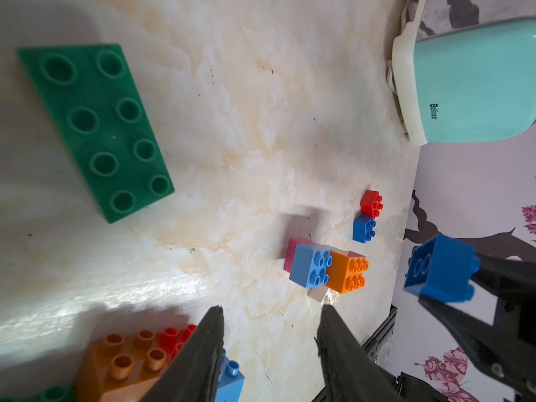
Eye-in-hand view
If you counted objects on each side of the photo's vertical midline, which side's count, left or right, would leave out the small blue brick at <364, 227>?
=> left
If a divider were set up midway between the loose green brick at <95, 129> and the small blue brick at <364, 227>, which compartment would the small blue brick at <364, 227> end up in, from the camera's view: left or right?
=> right
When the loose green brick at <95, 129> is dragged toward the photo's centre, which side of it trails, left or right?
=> left
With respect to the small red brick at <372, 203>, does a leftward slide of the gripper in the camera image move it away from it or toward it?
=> away from it
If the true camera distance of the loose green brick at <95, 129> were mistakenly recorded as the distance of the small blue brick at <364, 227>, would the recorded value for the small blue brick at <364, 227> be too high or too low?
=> too low
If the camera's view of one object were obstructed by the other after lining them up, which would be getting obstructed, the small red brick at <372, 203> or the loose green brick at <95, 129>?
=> the small red brick
